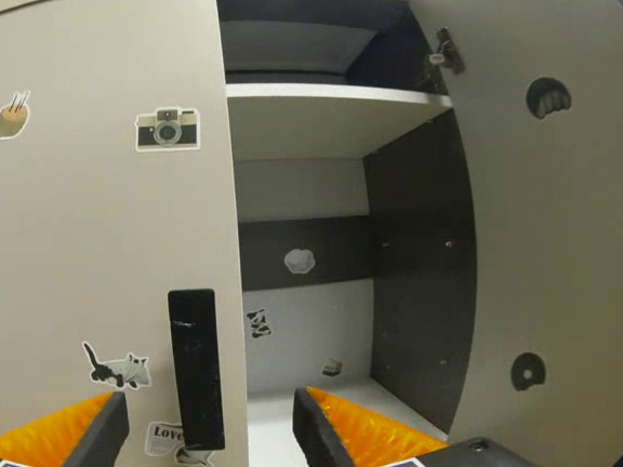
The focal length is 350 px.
Q: what's the gap in depth from the spot at <1, 238> to the spot at <432, 63>
A: 0.14 meters.
Q: Compute the depth of the spot at <221, 214> in camera coordinates.
A: 0.25 meters.
Q: Please verify whether the lens is less than 0.26 meters from the spot at <348, 383>. True or false?
A: False.
Q: camera to the spot at <418, 136> distance pls
A: 0.43 meters.
Q: Compute the norm of the vector from the spot at <188, 354> to the spot at <1, 238>.
A: 0.19 meters.
Q: How far is the spot at <188, 354> from where the picture was taken?
A: 0.20 meters.
Q: Would you say the spot at <168, 410> sits under 0.09 meters away from the camera? True or false?
A: False.
